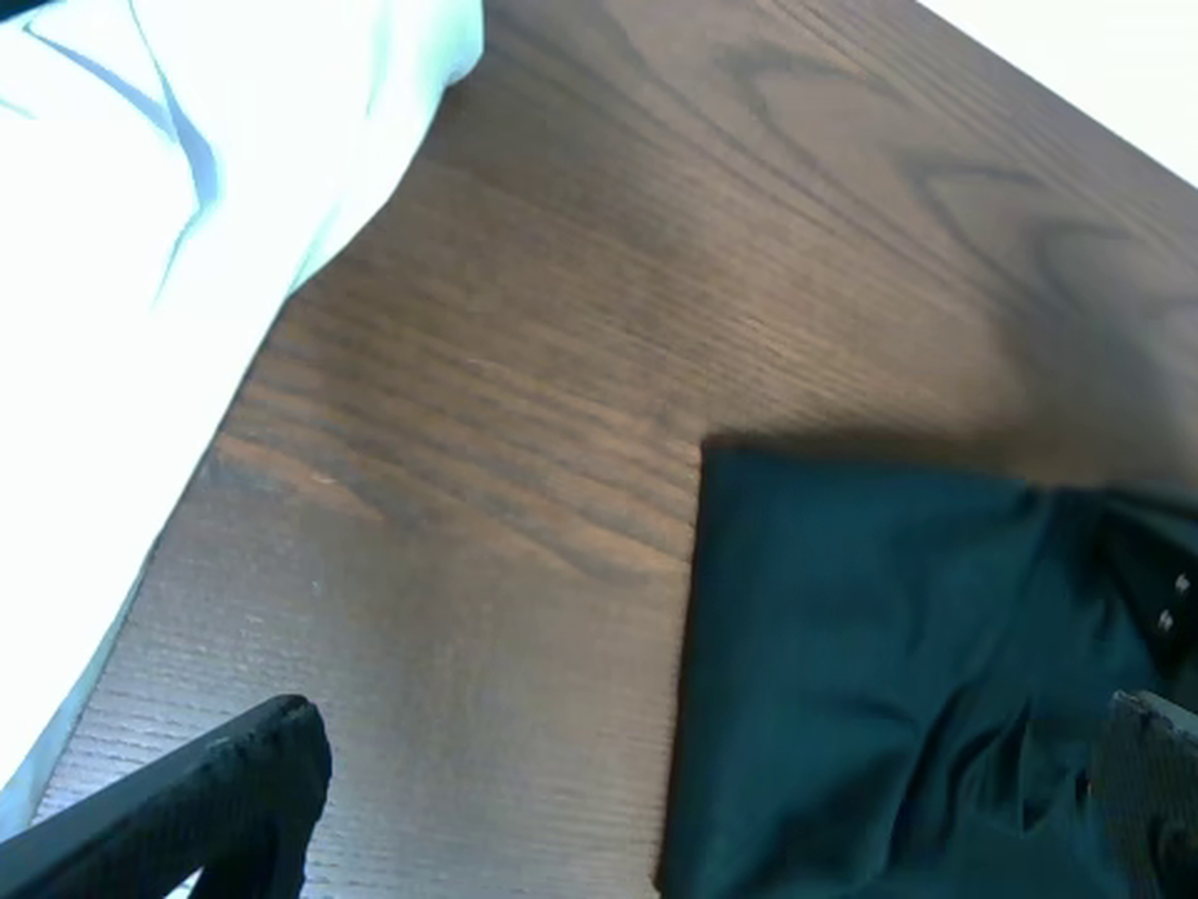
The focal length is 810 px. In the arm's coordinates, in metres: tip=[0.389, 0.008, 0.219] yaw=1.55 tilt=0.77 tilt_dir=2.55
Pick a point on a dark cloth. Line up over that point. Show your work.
Dark cloth: pixel (914, 648)
Spot straight below the gripper: (418, 634)
Gap right in the image ≈ 0.208 m
Gap up in the image ≈ -0.008 m
Image right, in the arm's axes = (cos(yaw), sin(yaw)) = (cos(1.55), sin(1.55)) = (0.021, 1.000)
Image up, in the arm's axes = (-sin(yaw), cos(yaw)) = (-1.000, 0.021)
Move = gap right × image right + gap up × image up = 0.208 × (0.021, 1.000) + (-0.008) × (-1.000, 0.021) = (0.012, 0.208) m
Target = tip + move = (0.389, 0.008) + (0.012, 0.208) = (0.401, 0.216) m
Length of the move = √(0.012² + 0.208²) = 0.208 m
Already lined up (within 0.02 m)? 0.208 ≥ 0.02, so no
